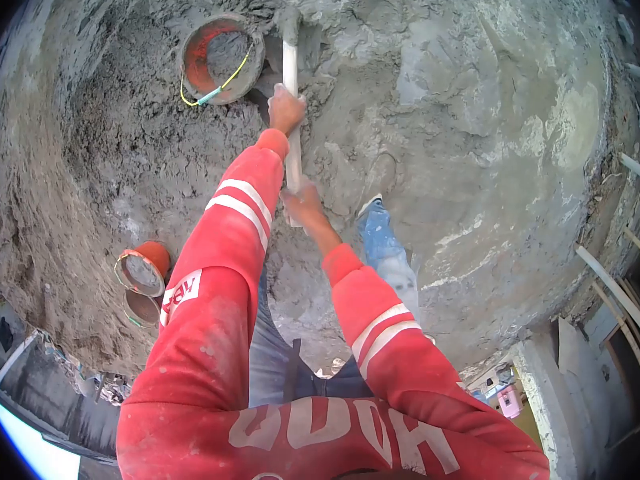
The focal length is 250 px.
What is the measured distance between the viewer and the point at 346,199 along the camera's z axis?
941 millimetres

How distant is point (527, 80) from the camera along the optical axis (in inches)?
24.13

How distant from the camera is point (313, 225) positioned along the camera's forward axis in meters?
0.447

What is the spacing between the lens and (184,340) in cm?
18.6

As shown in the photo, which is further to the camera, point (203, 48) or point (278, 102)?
point (203, 48)

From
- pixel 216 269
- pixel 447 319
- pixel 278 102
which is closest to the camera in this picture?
pixel 216 269

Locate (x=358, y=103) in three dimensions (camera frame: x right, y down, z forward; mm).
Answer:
(137, -491, 783)

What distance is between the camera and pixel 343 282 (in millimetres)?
379

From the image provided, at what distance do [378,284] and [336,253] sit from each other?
0.289 ft

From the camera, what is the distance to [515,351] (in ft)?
5.018

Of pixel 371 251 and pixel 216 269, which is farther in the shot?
pixel 371 251

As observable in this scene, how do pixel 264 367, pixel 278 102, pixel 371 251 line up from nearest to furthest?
pixel 278 102
pixel 264 367
pixel 371 251

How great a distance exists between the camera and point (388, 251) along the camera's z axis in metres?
0.660

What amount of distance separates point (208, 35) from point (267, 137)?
1.880ft

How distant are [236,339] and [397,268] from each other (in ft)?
1.463

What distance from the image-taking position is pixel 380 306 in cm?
34.8

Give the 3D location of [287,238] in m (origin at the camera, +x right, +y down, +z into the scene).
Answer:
(-0.142, -0.008, 1.066)

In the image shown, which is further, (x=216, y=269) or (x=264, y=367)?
(x=264, y=367)

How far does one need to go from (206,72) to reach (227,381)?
2.986ft

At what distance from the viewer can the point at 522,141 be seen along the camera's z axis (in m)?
0.787

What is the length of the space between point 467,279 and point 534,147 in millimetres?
830

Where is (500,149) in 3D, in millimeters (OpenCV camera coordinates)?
(803, -398, 822)

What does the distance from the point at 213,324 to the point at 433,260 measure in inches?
45.58
